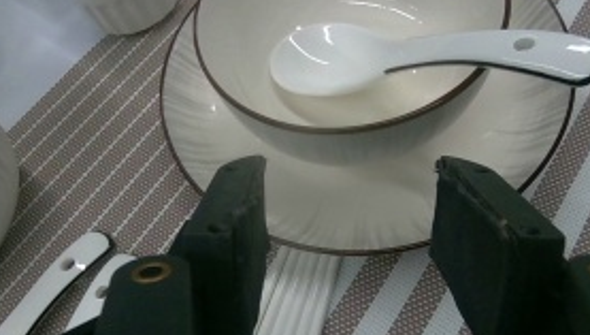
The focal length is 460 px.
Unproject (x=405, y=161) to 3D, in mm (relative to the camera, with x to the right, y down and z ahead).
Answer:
(50, -3, 209)

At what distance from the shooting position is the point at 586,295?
0.062 m

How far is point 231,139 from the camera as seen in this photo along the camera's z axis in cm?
22.4

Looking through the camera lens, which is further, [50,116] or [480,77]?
[50,116]

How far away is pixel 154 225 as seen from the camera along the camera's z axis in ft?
0.732

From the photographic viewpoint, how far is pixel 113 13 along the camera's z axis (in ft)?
0.853

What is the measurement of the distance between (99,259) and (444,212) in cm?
17.3

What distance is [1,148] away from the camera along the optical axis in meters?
0.202

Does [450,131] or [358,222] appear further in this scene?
[450,131]

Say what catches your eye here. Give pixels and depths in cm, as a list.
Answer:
- white spoon (412, 54): 16.5 cm
- plate (326, 210): 20.1 cm

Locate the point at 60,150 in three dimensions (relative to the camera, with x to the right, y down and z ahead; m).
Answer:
(-0.126, -0.009, 0.253)

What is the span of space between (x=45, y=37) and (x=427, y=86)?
0.782 ft

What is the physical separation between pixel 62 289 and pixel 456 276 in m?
0.178

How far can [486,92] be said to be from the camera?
0.713ft

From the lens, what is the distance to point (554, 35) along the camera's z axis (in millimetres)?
134

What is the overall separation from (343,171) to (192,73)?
90 millimetres

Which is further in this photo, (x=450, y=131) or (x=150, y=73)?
(x=150, y=73)

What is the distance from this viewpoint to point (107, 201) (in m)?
0.234
